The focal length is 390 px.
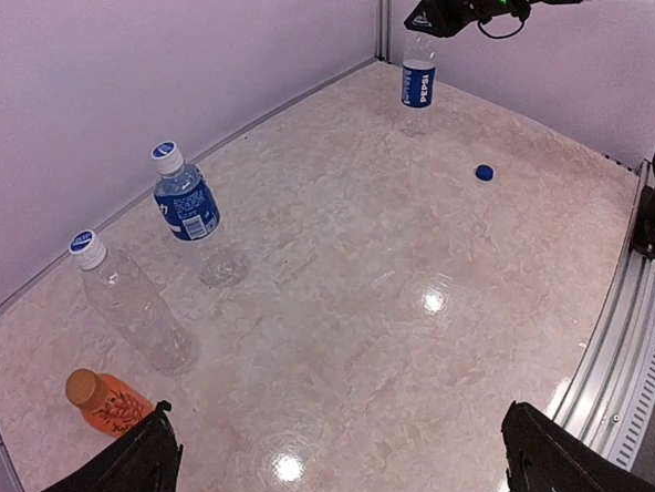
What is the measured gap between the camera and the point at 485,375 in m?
0.41

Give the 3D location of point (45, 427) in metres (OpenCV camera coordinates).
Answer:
(-0.372, 0.240, 0.384)

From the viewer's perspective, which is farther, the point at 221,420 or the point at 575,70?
the point at 575,70

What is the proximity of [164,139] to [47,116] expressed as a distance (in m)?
0.23

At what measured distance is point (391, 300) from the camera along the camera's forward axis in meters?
0.49

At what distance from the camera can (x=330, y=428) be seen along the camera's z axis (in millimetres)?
390

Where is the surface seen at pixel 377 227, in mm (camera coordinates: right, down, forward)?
(74, -27, 569)

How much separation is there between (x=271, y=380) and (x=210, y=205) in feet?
0.69

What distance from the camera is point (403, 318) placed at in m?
0.47

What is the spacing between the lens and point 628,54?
54.9 centimetres

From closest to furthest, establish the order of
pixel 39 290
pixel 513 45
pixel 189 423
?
1. pixel 189 423
2. pixel 39 290
3. pixel 513 45

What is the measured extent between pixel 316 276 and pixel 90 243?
0.30m

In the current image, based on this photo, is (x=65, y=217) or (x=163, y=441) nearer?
(x=163, y=441)

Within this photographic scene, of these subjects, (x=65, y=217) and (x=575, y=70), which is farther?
(x=575, y=70)

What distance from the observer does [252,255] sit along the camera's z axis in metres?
0.55

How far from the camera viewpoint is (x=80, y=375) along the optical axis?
1.031 feet

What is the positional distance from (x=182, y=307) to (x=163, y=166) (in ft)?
0.68

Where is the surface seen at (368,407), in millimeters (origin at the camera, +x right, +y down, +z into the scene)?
(45, 177, 404)

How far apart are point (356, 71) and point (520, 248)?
24.03 inches

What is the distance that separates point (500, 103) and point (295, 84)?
0.49 m

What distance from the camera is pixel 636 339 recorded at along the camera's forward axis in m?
0.41

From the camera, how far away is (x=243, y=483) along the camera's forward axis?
35.3cm

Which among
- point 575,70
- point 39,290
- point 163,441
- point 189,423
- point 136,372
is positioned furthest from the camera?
point 575,70
